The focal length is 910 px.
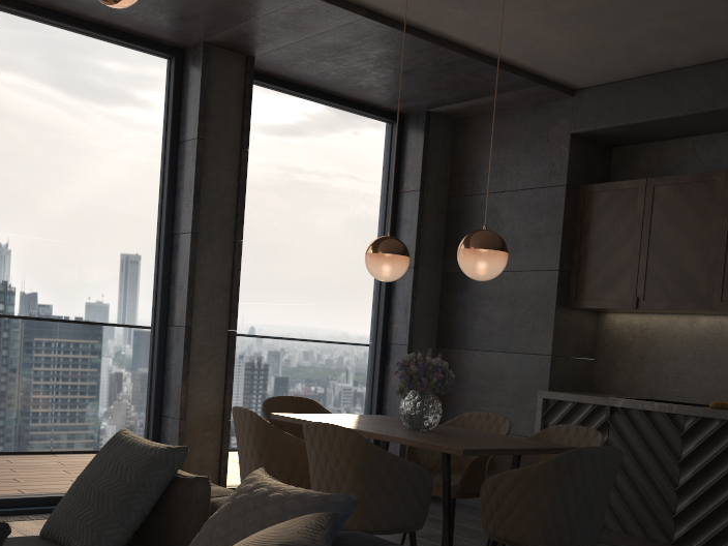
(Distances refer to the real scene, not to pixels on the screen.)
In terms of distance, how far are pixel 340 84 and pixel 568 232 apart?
1927 mm

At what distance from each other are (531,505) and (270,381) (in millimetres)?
3387

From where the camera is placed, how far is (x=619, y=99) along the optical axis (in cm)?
623

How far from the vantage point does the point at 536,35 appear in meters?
5.58

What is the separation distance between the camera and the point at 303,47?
6016mm

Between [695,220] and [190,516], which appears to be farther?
[695,220]

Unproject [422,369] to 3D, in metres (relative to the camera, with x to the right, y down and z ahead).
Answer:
(0.29, 0.47, 4.46)

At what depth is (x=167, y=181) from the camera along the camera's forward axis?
243 inches

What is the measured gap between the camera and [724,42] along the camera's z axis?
5410mm

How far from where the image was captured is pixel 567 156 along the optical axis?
6.53 meters

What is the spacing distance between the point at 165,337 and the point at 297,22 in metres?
2.16

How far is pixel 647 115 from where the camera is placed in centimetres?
604

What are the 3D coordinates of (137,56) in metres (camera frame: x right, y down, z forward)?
(-1.43, -1.35, 6.11)

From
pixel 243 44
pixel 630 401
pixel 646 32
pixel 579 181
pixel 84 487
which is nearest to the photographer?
pixel 84 487

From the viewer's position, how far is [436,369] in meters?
4.46

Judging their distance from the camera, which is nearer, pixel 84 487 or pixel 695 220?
pixel 84 487

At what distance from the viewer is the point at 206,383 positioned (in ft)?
19.8

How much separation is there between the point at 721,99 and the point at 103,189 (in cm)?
384

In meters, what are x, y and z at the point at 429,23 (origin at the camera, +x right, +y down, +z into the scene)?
(0.38, -1.43, 5.54)

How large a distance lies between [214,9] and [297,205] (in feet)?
5.61

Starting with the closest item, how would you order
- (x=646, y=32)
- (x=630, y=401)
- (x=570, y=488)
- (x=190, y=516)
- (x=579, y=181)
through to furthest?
(x=190, y=516), (x=570, y=488), (x=646, y=32), (x=630, y=401), (x=579, y=181)

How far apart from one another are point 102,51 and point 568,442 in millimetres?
3716
